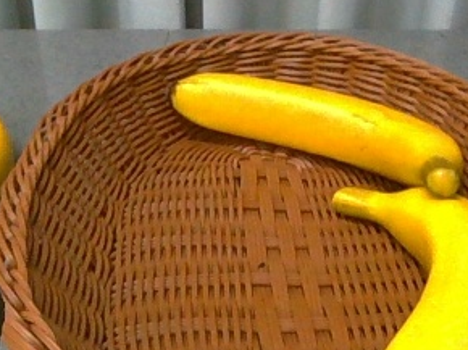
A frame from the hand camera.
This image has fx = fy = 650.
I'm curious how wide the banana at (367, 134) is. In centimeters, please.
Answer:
3.9 centimeters
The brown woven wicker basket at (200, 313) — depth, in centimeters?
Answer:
29.5 centimeters
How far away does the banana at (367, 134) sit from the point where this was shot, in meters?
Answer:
0.365 meters
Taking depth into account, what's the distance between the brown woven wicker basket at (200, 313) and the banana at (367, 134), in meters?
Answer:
0.144 meters
